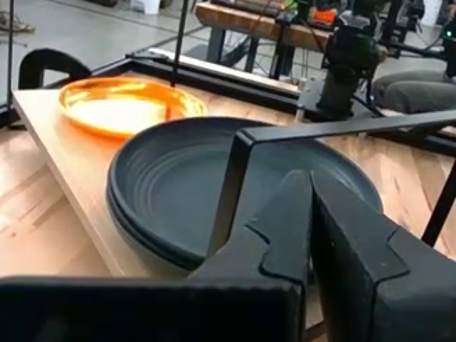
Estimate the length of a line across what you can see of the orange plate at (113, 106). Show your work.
Physical size ≈ 15.6 cm
Opposite edges: (61, 107), (205, 107)
Size in the image = 205 - 61 = 144 px
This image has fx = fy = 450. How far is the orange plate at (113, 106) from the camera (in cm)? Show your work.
Depth = focal length * physical size / size in the image = 450 * 15.6 / 144 = 48.8 cm
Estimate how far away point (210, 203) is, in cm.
33.5
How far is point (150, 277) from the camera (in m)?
0.278
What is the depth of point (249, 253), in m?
0.065
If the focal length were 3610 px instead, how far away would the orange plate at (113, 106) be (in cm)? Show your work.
Depth = focal length * physical size / size in the image = 3610 * 15.6 / 144 = 391.1 cm
